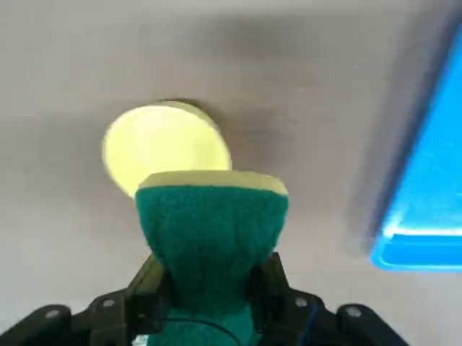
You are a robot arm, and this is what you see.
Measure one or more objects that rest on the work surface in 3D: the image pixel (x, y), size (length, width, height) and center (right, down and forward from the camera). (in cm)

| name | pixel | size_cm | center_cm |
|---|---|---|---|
| yellow round lid | [144, 141] | [11.7, 8.0, 4.4] | [-6.4, -3.4, 27.6] |

